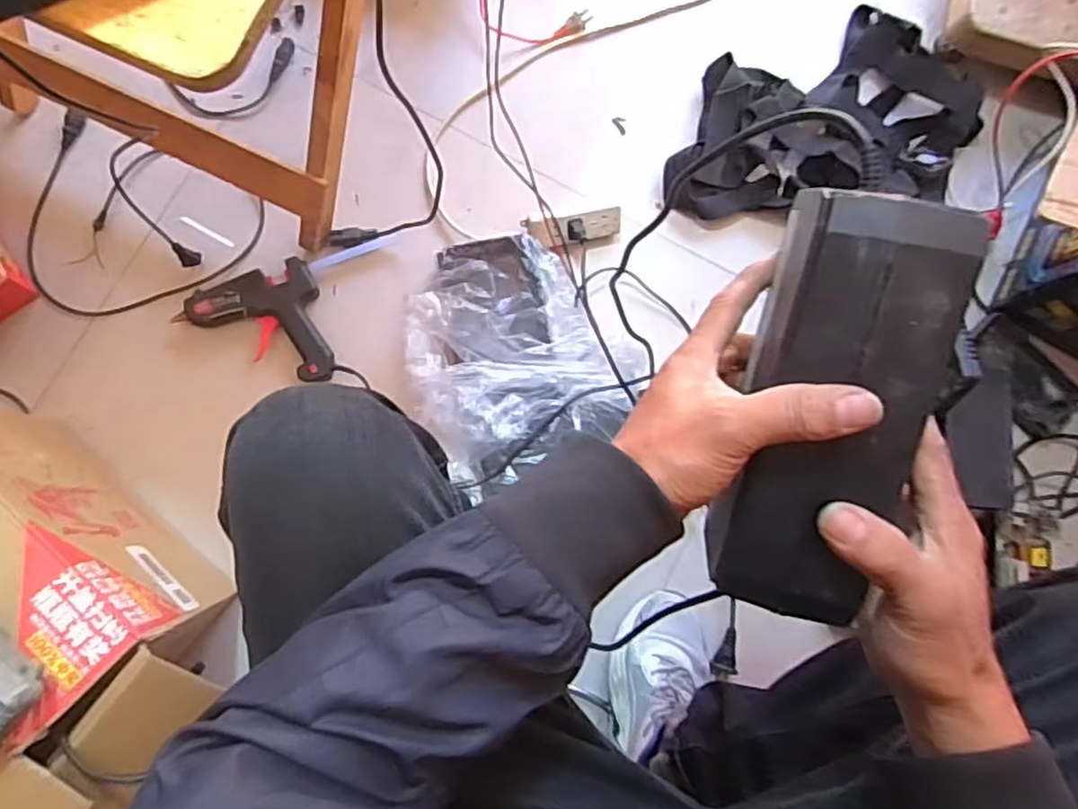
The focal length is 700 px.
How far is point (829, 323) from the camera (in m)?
0.318
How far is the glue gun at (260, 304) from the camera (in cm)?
89.5
